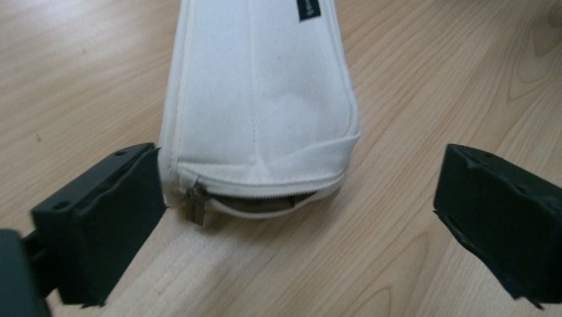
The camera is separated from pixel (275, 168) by 13 cm.
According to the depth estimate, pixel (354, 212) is 17 cm from the camera.
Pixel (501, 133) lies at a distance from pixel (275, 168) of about 18 cm.
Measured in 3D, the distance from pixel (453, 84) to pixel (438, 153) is 7 cm.
